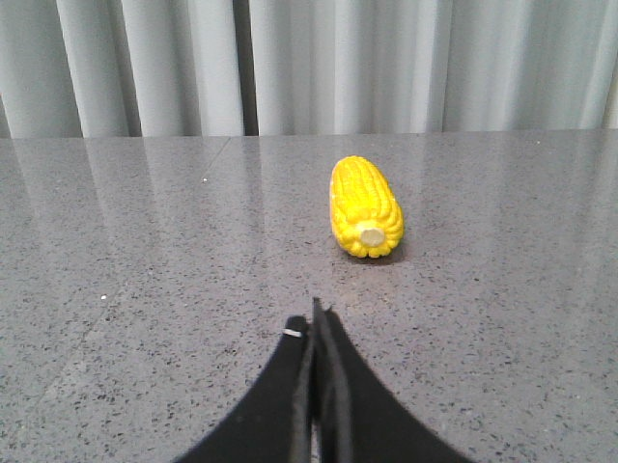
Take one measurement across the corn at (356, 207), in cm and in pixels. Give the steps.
Real span ~ 5.0 cm
Edge pixels: (330, 209), (399, 204)
Span in pixels = sqrt((399 - 330)**2 + (209 - 204)**2) = 69 px
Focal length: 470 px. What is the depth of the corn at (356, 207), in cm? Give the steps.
Distance from the camera = focal length * real span / span in pixels = 470 * 5.0 / 69 = 34.1 cm
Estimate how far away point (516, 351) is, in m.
0.252
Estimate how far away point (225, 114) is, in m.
0.696
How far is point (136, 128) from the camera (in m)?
0.727
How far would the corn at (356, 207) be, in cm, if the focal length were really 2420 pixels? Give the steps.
Distance from the camera = focal length * real span / span in pixels = 2420 * 5.0 / 69 = 175.4 cm
